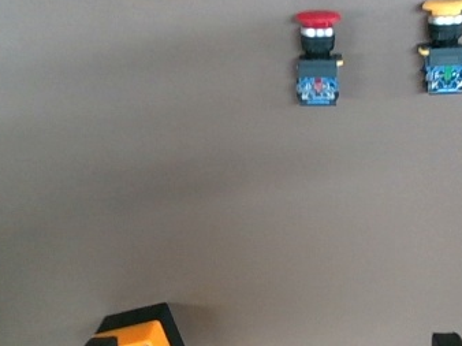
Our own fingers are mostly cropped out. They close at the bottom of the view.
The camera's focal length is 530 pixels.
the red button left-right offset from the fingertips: 1.3 centimeters to the right
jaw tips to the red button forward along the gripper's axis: 28.4 centimeters
